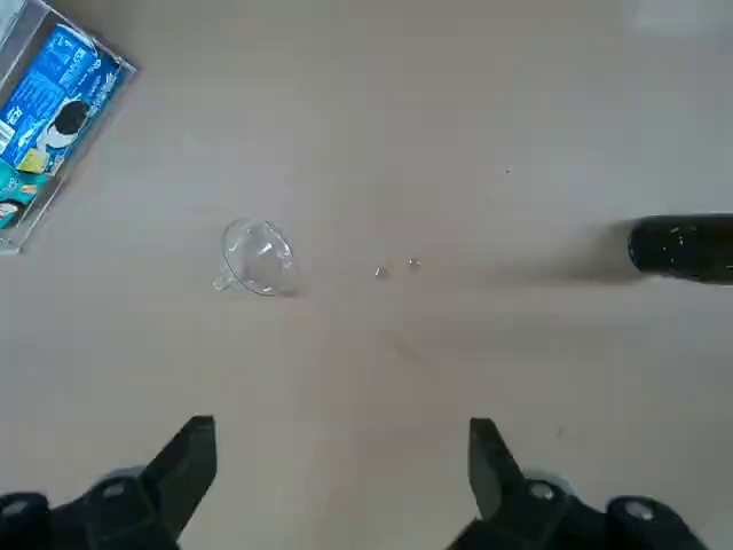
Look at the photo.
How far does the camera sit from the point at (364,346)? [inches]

25.7 inches, roughly.

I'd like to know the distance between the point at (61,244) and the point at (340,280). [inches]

That's roughly 15.8 inches.

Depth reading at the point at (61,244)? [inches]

I'd say 24.7 inches.

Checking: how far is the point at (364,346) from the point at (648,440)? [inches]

Straight line: 18.3 inches.

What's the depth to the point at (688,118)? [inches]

Looks like 24.5 inches.

